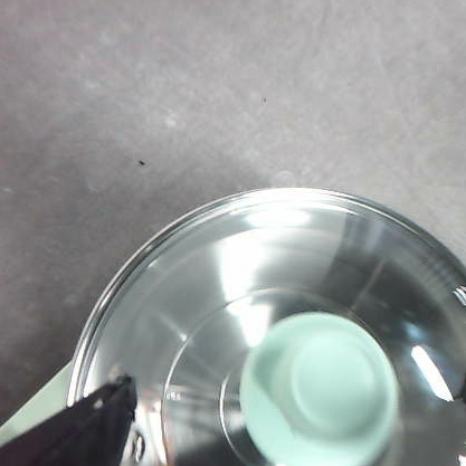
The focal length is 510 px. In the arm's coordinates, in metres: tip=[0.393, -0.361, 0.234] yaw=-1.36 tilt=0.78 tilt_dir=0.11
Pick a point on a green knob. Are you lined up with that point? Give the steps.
Green knob: at (322, 391)
Spot straight below the gripper: (302, 397)
Offset right in the image ≈ 0.006 m
Offset up in the image ≈ 0.002 m
Image right, in the arm's axes = (cos(yaw), sin(yaw)) = (cos(-1.36), sin(-1.36)) = (0.209, -0.978)
Image up, in the arm's axes = (-sin(yaw), cos(yaw)) = (0.978, 0.209)
Move = offset right × image right + offset up × image up = 0.006 × (0.209, -0.978) + 0.002 × (0.978, 0.209) = (0.003, -0.005) m
Target = tip + move = (0.393, -0.361) + (0.003, -0.005) = (0.396, -0.366) m
Length of the move = √(0.003² + (-0.005)²) = 0.006 m
Lined up (within 0.02 m)? 0.006 < 0.02, so yes
